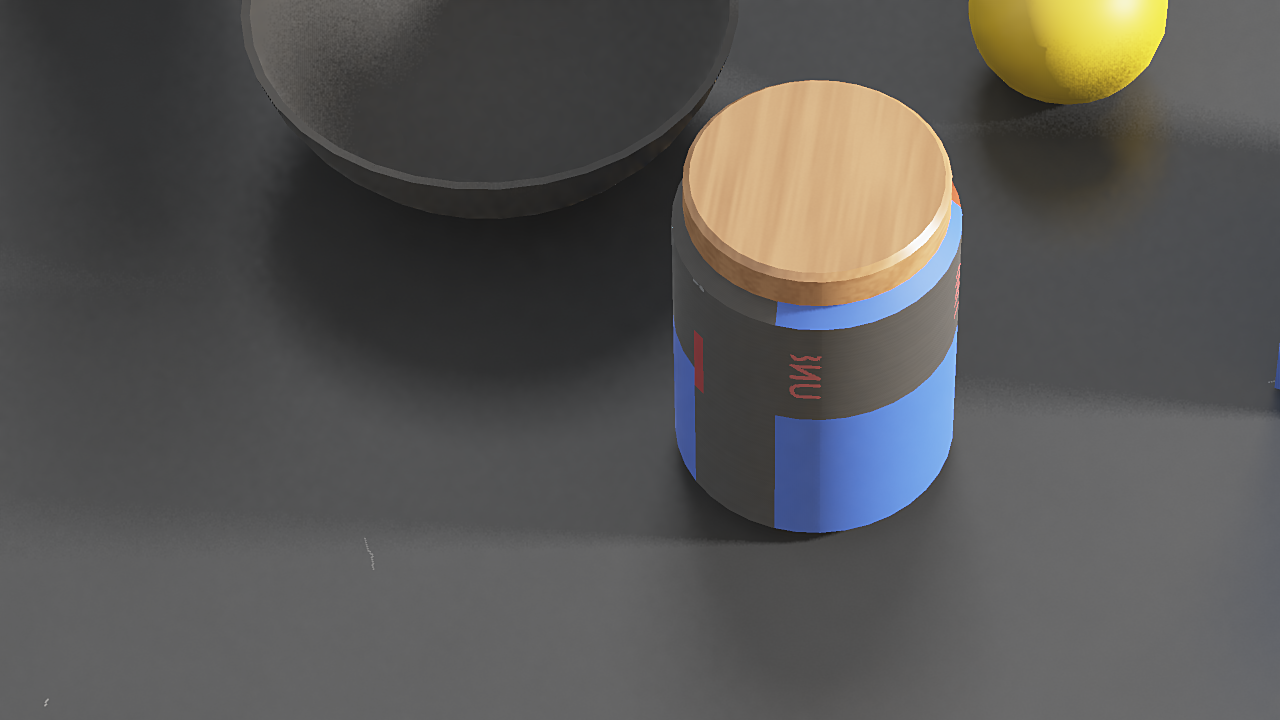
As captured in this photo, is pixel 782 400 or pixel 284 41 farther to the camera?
pixel 284 41

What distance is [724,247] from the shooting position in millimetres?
1611

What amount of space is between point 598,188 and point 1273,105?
0.239 m

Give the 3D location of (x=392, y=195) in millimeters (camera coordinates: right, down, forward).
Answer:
(-80, -53, 1742)

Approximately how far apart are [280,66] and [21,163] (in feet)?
0.315

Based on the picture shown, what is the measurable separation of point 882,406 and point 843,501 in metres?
0.044

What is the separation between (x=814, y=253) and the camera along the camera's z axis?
160.8 cm

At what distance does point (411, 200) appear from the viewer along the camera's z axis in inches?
68.50

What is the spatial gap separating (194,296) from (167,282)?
0.036 ft

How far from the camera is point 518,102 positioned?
71.40 inches

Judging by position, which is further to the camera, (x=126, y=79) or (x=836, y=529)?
(x=126, y=79)

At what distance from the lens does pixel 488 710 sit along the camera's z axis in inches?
65.26

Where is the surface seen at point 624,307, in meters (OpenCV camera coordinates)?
(-0.005, -0.017, 1.760)

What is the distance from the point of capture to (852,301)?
1.612 m

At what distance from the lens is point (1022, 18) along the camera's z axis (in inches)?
69.83

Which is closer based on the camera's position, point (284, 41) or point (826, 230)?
point (826, 230)

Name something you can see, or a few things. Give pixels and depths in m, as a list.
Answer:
- bowl [488,92]: 1.817 m

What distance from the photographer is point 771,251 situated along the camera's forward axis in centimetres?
160.9
